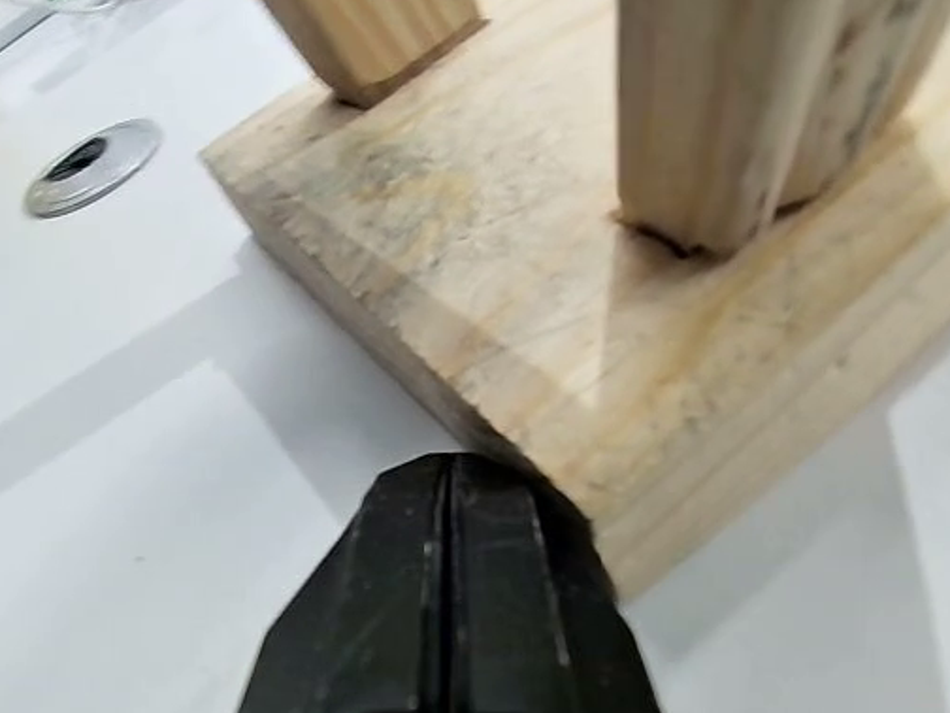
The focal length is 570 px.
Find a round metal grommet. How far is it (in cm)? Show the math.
Location: (93, 166)
Opposite edges: (28, 212), (155, 127)
Apparent span = sqrt((155 - 28)^2 + (212 - 127)^2) = 153 px
Physical span ≈ 6.0 cm
Distance = focal length * physical span / apparent span = 570 * 6.0 / 153 = 22.4 cm
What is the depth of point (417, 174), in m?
0.109
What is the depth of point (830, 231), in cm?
6.9
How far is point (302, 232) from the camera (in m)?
0.113
